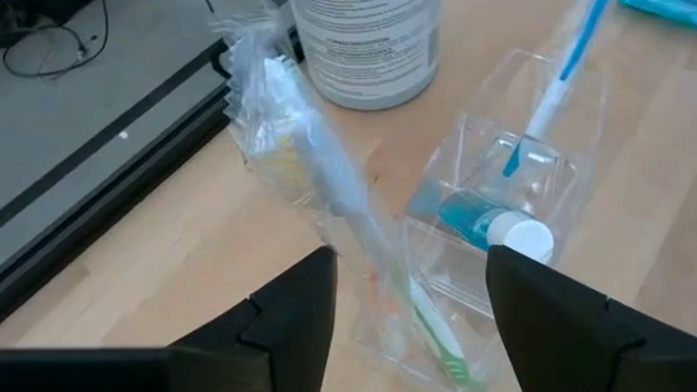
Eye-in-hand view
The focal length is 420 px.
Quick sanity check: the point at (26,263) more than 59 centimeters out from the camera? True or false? False.
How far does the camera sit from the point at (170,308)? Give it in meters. About 0.270 meters.
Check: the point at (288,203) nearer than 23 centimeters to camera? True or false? False.
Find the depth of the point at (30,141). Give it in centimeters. About 158.8 centimeters.
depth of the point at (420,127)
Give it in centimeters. About 31.2 centimeters.
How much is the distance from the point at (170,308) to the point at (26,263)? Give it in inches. About 3.9 inches.
